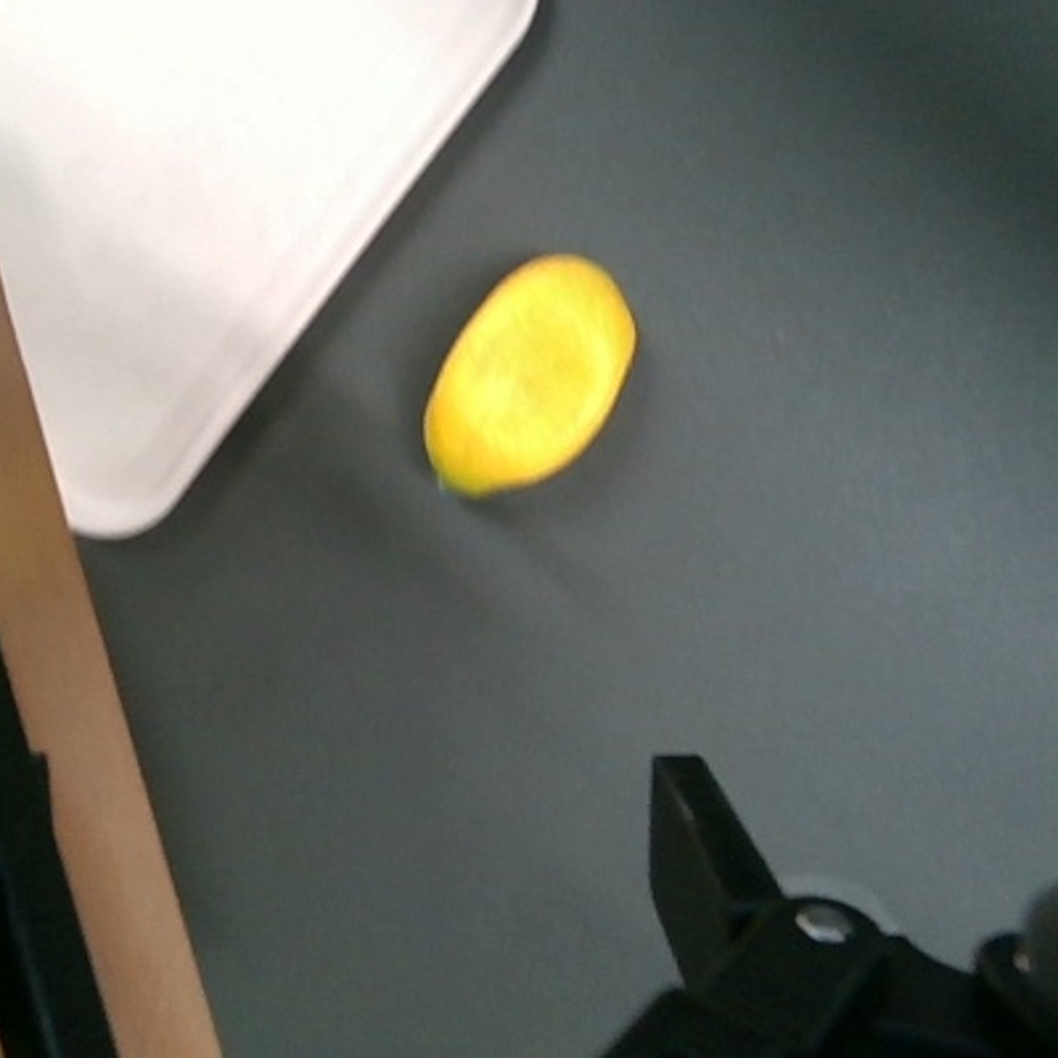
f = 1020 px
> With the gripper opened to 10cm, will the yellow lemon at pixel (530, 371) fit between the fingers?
yes
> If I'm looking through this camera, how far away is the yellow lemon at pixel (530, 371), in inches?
12.7in
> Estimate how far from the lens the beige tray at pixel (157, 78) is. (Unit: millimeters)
364mm
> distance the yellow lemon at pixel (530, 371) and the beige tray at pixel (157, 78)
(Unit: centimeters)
17.2cm
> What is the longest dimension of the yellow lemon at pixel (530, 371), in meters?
0.086m
